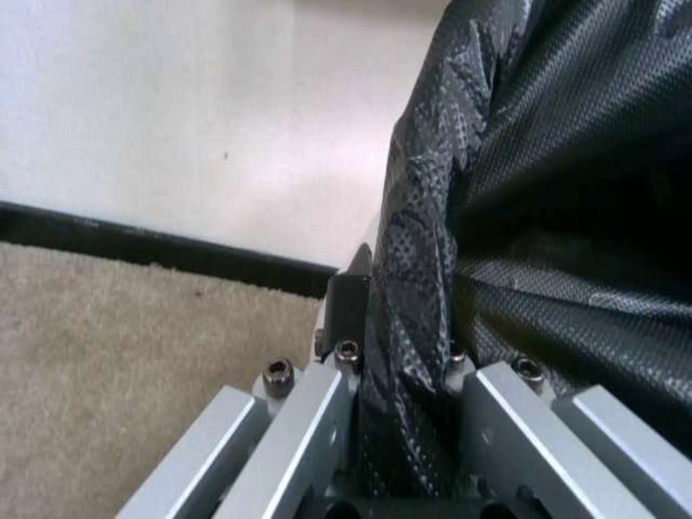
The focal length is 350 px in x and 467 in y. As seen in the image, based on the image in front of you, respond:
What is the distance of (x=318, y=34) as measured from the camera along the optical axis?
0.380 m

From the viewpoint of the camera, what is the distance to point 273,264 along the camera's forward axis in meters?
0.549

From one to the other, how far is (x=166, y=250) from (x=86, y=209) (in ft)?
0.373

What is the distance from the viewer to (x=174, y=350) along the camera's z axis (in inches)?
18.75

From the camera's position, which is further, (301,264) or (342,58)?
(301,264)

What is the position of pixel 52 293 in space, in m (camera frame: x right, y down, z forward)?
(-0.405, 0.037, 0.480)

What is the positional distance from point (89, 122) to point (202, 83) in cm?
15.3

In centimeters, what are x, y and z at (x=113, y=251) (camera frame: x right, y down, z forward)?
(-35.0, -0.7, 52.5)

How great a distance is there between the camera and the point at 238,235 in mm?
523

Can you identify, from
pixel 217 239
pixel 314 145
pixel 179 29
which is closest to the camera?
pixel 179 29

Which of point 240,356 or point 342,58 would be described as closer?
point 342,58

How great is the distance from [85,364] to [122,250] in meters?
0.140

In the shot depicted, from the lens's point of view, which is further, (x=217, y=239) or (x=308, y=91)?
(x=217, y=239)

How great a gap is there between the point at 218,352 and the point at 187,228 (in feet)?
0.474

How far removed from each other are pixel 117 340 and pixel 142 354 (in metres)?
0.038

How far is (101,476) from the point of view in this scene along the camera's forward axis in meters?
0.376

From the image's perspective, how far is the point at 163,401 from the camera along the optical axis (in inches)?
17.17

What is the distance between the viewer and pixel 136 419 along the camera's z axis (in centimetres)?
41.7

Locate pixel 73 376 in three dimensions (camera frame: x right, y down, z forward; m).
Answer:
(-0.334, 0.110, 0.425)

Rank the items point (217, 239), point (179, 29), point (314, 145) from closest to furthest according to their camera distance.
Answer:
point (179, 29), point (314, 145), point (217, 239)

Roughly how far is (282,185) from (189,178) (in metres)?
0.124

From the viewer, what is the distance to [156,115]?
1.394 ft

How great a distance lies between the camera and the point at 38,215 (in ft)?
1.624
